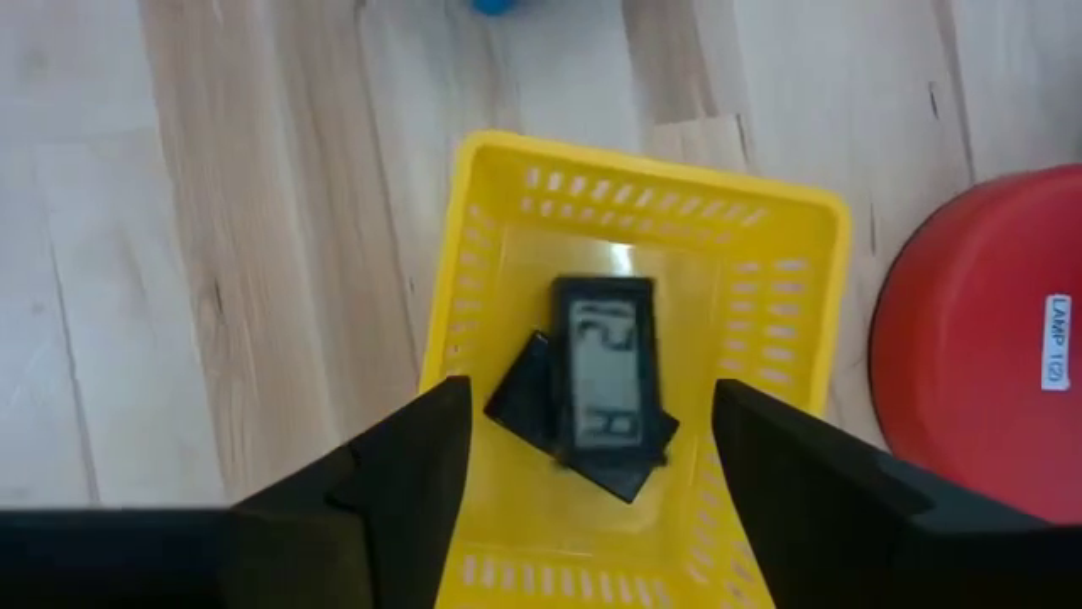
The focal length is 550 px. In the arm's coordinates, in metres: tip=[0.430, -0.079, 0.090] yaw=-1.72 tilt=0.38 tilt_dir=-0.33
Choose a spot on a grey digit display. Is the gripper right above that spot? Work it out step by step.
Grey digit display: at (606, 400)
Where the gripper would land: (559, 370)
Offset right in the picture ≈ 0.016 m
Offset up in the picture ≈ -0.010 m
Picture right, in the arm's axes = (cos(yaw), sin(yaw)) = (cos(-1.72), sin(-1.72)) = (-0.149, -0.989)
Picture up, in the arm's axes = (-sin(yaw), cos(yaw)) = (0.989, -0.149)
Move = offset right · picture right + offset up · picture up = 0.016 · (-0.149, -0.989) + (-0.010) · (0.989, -0.149) = (-0.012, -0.014) m
Target = tip + move = (0.430, -0.079) + (-0.012, -0.014) = (0.418, -0.093) m
Distance to move = √((-0.012)² + (-0.014)²) = 0.018 m
Lined up (within 0.02 m)? 0.018 < 0.02, so yes
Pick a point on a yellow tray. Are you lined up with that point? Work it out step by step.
Yellow tray: at (565, 208)
Where the gripper would land: (559, 370)
Offset right in the picture ≈ 0.003 m
Offset up in the picture ≈ 0.053 m
Picture right, in the arm's axes = (cos(yaw), sin(yaw)) = (cos(-1.72), sin(-1.72)) = (-0.149, -0.989)
Picture up, in the arm's axes = (-sin(yaw), cos(yaw)) = (0.989, -0.149)
Move = offset right · picture right + offset up · picture up = 0.003 · (-0.149, -0.989) + 0.053 · (0.989, -0.149) = (0.052, -0.011) m
Target = tip + move = (0.430, -0.079) + (0.052, -0.011) = (0.482, -0.090) m
Distance to move = √(0.052² + (-0.011)²) = 0.053 m
Lined up (within 0.02 m)? 0.053 ≥ 0.02, so no
